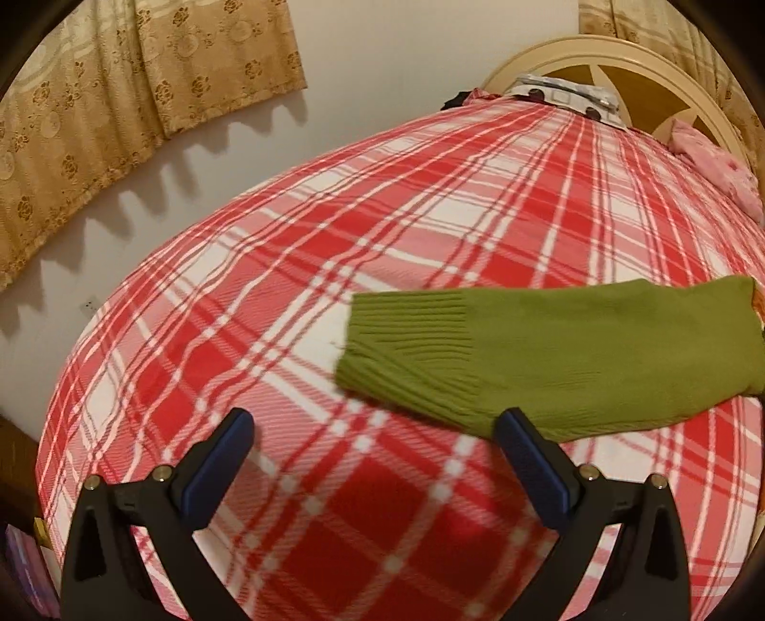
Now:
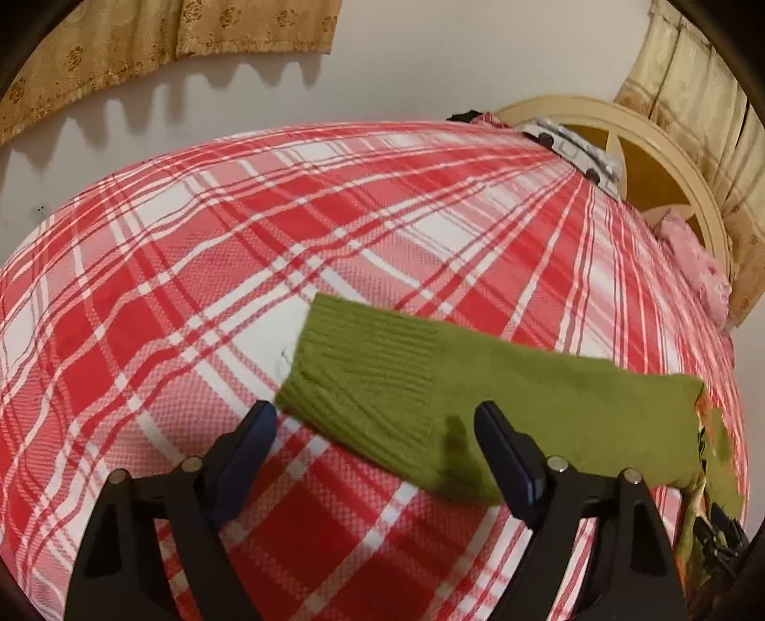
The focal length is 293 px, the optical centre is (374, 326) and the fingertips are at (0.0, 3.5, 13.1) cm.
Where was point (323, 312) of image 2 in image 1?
[362, 308]
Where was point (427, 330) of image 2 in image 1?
[456, 298]
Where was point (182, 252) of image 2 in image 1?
[233, 295]
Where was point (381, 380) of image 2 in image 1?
[423, 348]
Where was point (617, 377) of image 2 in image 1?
[657, 294]
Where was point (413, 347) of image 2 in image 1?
[447, 315]
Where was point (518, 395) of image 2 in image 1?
[556, 334]
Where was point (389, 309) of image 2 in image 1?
[418, 290]
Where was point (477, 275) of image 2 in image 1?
[495, 240]
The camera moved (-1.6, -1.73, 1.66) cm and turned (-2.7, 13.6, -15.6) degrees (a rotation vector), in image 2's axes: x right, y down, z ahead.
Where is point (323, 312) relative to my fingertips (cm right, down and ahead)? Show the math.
In image 1: (362, 308)
Lens distortion: small
Without the rotation = (362, 308) rotated by (2.7, -13.6, 15.6) degrees = (299, 281)
Shift in y = 281 - 312 = -31 px
Pixels from centre = 281 - 326 = -45 px
Depth = (focal length · move down - pixels from centre · move ahead) / shift = (293 · (-1.73) - (-45) · 1.66) / (-31) = (-506.89 - (-74.7)) / (-31) = -432.19 / (-31) = 13.9 cm
Right of the camera = (x - centre x) · depth / focal length = (323 - 374) · 13.9 / 293 = -2.4 cm
Down from the camera = (y - centre y) · depth / focal length = (312 - 326) · 13.9 / 293 = -0.7 cm
Offset = (right, down, depth) - fingertips = (-2.4, -0.7, 13.9) - (0.0, 3.5, 13.1) = (-2.4, -4.2, 0.8) cm
Between the fingers? no
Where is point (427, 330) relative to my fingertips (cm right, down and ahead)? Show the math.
In image 1: (456, 298)
Lens distortion: small
Without the rotation = (456, 298) rotated by (2.7, -13.6, 15.6) degrees = (392, 299)
Shift in x = 392 - 427 = -35 px
Pixels from centre = 392 - 374 = 18 px
Depth = (focal length · move right - pixels from centre · move ahead) / shift = (293 · (-1.6) - 18 · 1.66) / (-35) = (-468.8 - 29.88) / (-35) = -498.68 / (-35) = 14.2 cm
Right of the camera = (x - centre x) · depth / focal length = (427 - 374) · 14.2 / 293 = 2.6 cm
Down from the camera = (y - centre y) · depth / focal length = (330 - 326) · 14.2 / 293 = 0.2 cm
Offset = (right, down, depth) - fingertips = (2.6, 0.2, 14.2) - (0.0, 3.5, 13.1) = (2.6, -3.3, 1.1) cm
Between the fingers? no
